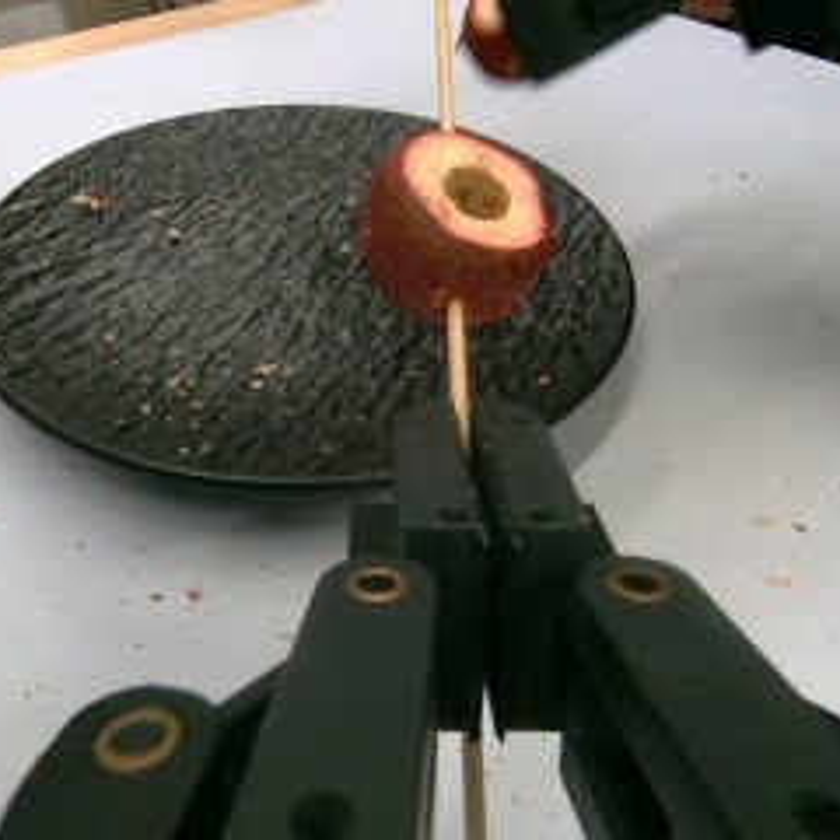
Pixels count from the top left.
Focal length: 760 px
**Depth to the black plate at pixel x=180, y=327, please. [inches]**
9.0 inches

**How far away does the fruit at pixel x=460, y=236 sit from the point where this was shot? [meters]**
0.094 meters

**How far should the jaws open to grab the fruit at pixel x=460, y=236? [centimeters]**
2.4 centimeters

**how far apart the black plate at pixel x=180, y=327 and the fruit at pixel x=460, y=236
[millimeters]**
153 millimeters

